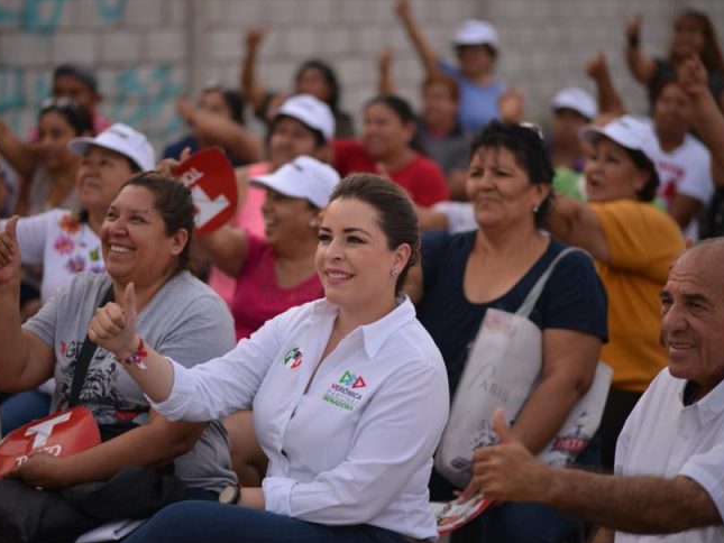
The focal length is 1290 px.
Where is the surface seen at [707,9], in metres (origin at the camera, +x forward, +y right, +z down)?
(16.69, 4.45, -3.37)

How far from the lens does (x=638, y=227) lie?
16.1 feet

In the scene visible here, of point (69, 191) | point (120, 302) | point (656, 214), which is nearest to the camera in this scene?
point (120, 302)

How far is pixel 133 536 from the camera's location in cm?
340

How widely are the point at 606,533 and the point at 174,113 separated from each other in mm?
6816

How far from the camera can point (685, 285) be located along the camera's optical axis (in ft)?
11.2

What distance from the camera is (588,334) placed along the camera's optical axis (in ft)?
14.3

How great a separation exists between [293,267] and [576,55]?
392 inches

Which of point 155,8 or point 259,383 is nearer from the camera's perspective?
point 259,383

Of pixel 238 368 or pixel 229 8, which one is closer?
pixel 238 368

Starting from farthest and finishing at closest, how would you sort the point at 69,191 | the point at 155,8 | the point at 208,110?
the point at 155,8, the point at 208,110, the point at 69,191

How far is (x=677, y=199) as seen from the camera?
6666mm

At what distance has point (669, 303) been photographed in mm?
3479

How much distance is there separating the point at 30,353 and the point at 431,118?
493 cm

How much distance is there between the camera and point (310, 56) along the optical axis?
1098 cm

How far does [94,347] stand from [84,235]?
1249mm

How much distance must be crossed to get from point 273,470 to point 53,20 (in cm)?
587

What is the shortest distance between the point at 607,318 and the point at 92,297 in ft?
5.90

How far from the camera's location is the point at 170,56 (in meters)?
9.68

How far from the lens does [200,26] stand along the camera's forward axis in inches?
383

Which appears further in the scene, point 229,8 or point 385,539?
point 229,8

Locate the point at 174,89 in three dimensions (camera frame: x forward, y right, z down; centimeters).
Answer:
(974, -142, -138)

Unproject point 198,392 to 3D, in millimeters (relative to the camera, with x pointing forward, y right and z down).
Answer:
(3683, -467, 344)
